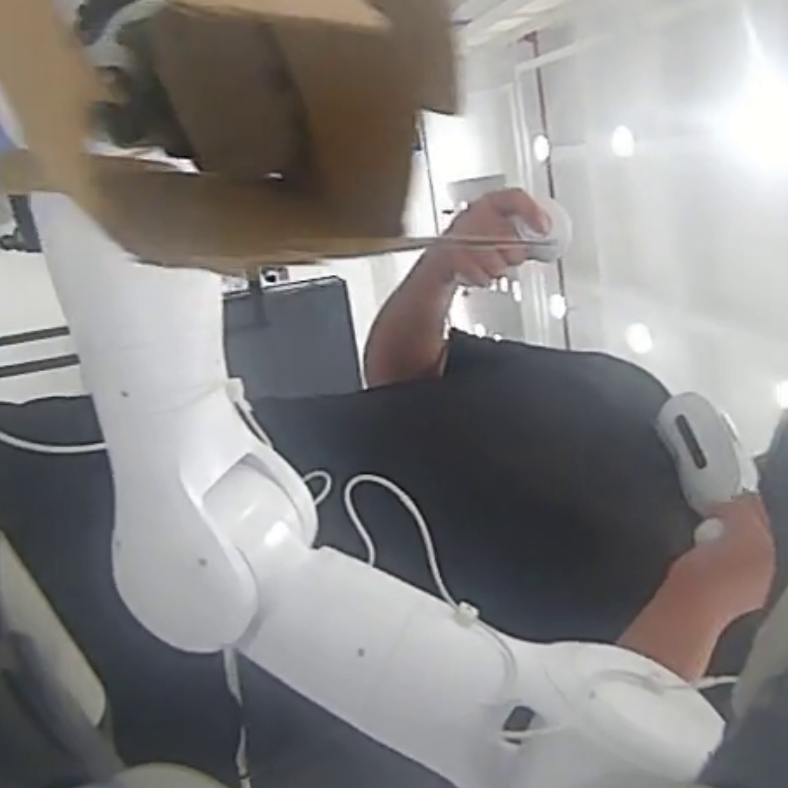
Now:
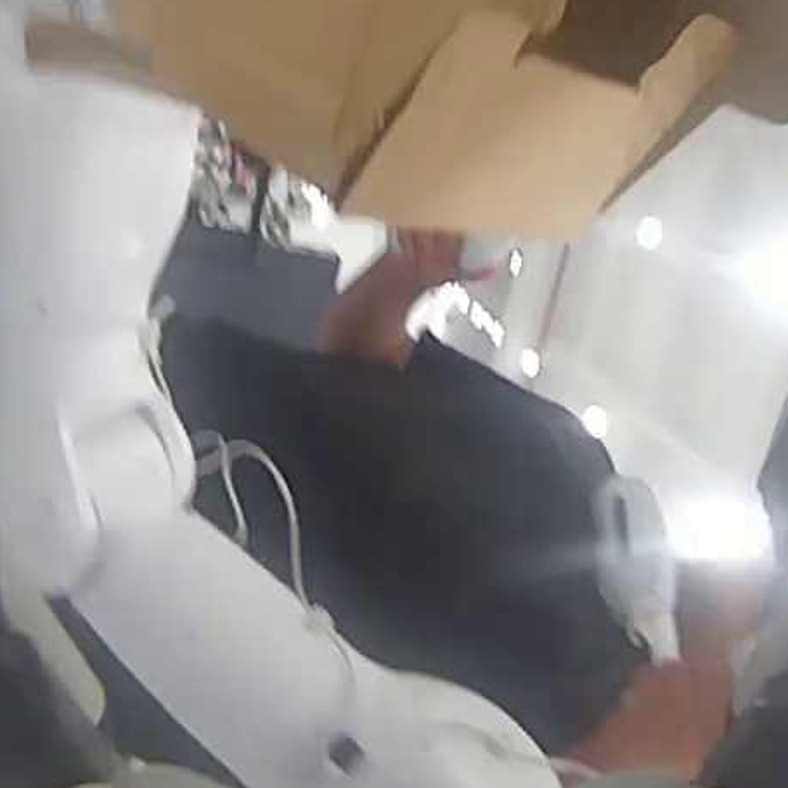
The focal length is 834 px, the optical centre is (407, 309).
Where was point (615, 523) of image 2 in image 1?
[684, 441]
